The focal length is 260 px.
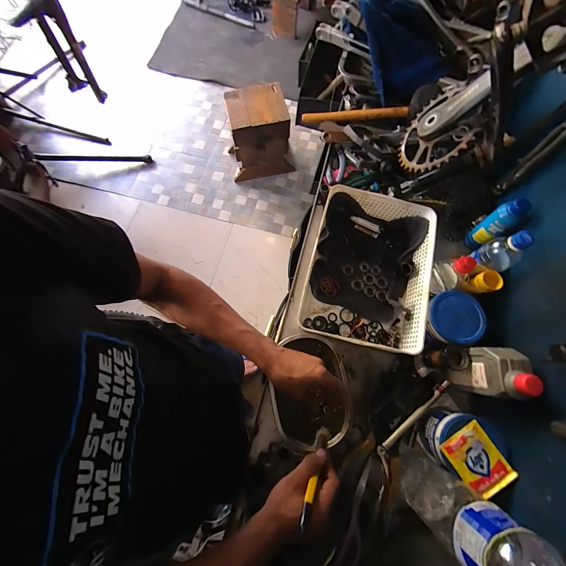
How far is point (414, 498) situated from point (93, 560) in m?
0.52

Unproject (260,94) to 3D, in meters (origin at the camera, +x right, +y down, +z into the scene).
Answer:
(-0.116, -0.983, 1.369)

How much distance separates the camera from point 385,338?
0.57m

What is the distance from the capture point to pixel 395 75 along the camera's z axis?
628 mm

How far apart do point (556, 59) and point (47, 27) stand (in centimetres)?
180.5

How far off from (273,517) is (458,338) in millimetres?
426

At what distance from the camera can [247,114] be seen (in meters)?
1.30

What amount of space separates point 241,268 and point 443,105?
1.26 metres

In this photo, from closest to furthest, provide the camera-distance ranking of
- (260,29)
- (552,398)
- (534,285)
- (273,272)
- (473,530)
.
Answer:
(473,530), (552,398), (534,285), (273,272), (260,29)

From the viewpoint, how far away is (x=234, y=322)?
0.43 m

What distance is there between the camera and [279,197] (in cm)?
166.2

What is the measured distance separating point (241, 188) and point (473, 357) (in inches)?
59.53

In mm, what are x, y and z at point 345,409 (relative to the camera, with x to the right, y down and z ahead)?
(124, 251, 521)

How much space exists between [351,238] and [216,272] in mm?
1066

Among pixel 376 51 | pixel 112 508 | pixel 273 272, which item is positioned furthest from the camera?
pixel 273 272

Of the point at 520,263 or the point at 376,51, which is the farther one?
the point at 376,51

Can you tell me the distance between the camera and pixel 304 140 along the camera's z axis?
68.49 inches

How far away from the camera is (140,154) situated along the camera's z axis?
1.65 m

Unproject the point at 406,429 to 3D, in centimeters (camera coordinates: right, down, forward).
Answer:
(24.0, 28.6, 51.1)

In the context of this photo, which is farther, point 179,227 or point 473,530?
point 179,227

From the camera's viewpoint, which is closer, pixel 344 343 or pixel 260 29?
pixel 344 343

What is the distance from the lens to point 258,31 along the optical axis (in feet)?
6.57

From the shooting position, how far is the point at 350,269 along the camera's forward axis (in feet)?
2.01
